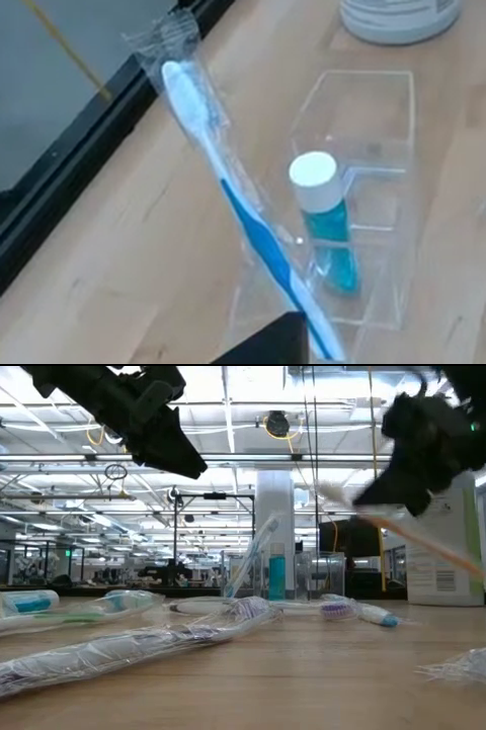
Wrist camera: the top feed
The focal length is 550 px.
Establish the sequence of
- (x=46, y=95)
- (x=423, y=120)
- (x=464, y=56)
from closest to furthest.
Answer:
1. (x=423, y=120)
2. (x=464, y=56)
3. (x=46, y=95)

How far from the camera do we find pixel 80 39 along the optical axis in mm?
2394

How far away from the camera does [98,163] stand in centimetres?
44.5

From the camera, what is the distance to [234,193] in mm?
242

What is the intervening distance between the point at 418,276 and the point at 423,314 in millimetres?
25

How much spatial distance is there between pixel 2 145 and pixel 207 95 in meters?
1.949

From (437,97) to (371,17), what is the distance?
9.1 cm

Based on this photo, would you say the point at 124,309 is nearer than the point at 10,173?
Yes

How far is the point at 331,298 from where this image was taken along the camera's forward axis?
1.019ft

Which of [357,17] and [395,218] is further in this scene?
[357,17]

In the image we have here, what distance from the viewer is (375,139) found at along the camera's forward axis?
38.8 cm

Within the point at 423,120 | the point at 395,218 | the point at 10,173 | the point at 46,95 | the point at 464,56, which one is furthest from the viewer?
the point at 46,95

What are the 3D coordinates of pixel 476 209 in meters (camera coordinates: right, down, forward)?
(0.145, 0.016, 0.322)

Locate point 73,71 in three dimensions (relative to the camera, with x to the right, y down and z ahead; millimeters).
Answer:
(-601, -398, 2239)

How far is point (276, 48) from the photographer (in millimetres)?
497

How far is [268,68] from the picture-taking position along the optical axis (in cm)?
48.0

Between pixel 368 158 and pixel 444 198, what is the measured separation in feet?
0.214

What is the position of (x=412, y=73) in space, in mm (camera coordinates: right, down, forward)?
(134, -87, 426)

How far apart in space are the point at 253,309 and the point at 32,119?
192.7 centimetres

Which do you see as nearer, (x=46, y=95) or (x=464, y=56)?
(x=464, y=56)

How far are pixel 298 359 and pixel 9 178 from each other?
6.391ft

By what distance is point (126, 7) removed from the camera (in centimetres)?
248.3

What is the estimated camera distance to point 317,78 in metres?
0.452
